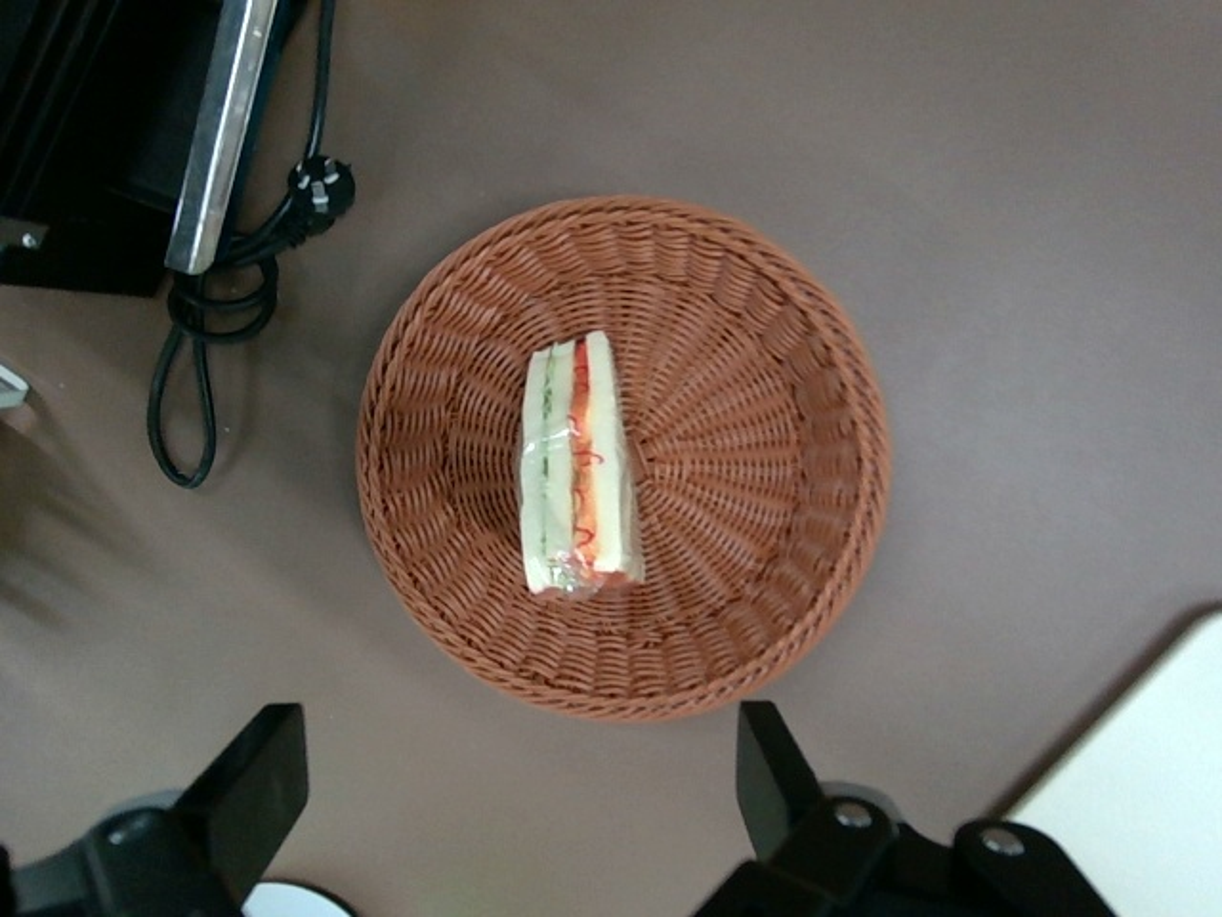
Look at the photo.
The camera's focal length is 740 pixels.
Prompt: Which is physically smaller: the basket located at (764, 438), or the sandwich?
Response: the sandwich

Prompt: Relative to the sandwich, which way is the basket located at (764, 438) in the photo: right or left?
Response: right

